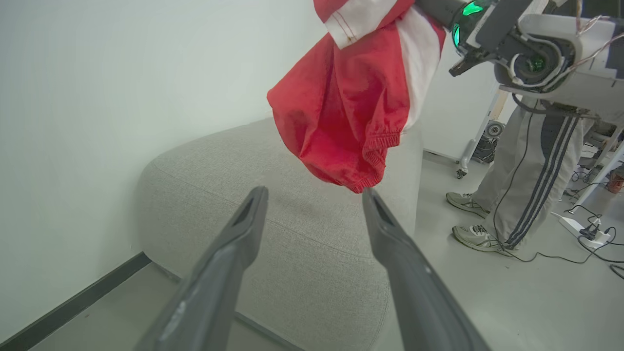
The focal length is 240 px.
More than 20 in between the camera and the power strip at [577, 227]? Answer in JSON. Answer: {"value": true}
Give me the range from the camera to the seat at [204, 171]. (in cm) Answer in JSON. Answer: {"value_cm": 44.3}
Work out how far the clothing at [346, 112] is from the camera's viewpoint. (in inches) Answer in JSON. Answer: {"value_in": 10.6}
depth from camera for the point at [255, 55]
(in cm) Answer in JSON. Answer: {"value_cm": 70.1}
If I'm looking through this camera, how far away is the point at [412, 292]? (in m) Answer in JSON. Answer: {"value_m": 0.076}
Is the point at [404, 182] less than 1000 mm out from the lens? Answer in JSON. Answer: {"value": true}
